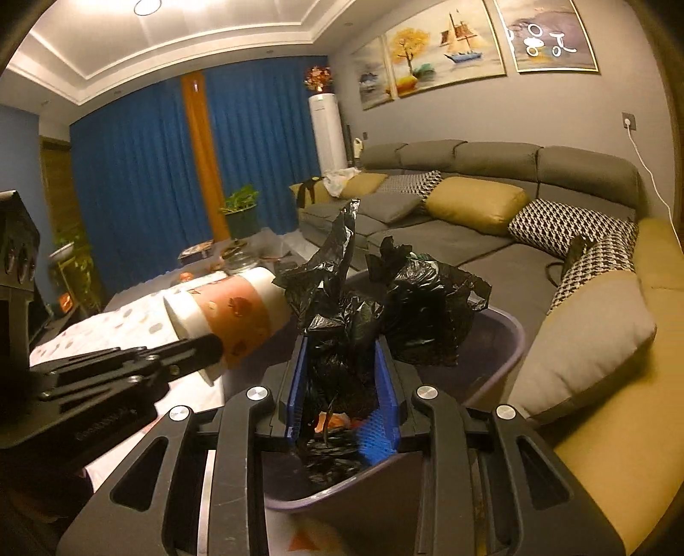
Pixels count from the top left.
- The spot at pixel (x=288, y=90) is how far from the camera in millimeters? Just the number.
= 2701
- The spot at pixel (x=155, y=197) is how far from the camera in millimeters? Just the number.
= 2433
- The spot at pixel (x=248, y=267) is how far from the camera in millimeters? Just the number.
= 945
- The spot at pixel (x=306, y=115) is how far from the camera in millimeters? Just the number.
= 2920
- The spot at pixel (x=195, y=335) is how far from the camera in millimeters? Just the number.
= 137
